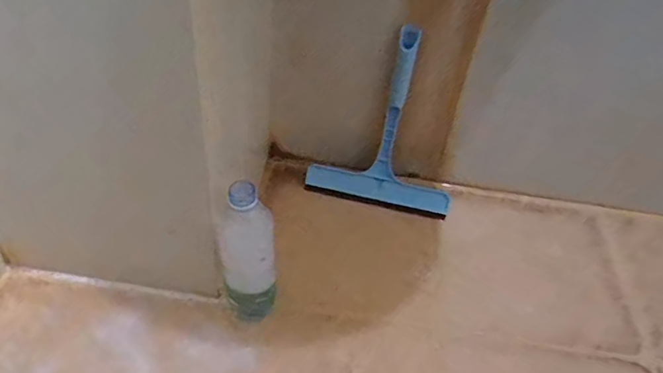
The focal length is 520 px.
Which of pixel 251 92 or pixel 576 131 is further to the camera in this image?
pixel 251 92

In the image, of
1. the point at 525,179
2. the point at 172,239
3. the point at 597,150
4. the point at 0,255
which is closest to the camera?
the point at 172,239

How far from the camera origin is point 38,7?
484 mm

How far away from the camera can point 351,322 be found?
73.2 centimetres

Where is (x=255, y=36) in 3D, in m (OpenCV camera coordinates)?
(-0.125, -0.246, 0.856)

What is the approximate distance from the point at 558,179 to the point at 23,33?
80.3cm

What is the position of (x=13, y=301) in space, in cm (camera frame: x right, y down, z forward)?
(-42.6, 15.4, 70.2)

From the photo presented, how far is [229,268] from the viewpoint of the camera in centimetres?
64.3

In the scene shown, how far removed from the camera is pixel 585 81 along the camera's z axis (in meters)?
0.625

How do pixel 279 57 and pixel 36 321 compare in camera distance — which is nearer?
pixel 36 321

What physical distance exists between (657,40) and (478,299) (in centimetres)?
42.2

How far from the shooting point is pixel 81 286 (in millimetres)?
725

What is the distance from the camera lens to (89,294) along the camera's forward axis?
0.717m

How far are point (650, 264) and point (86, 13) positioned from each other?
91.8cm

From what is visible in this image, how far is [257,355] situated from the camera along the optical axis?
68.5 cm

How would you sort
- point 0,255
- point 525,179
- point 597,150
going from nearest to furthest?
point 0,255 < point 597,150 < point 525,179

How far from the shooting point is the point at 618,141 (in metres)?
0.778

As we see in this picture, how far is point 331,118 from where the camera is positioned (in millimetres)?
915

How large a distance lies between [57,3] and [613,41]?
1.772 feet

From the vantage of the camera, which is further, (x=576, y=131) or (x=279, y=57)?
(x=279, y=57)

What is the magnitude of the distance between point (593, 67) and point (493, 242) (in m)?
0.365

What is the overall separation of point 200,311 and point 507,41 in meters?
0.516

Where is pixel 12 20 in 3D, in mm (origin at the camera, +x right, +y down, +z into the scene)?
(-300, -156, 493)
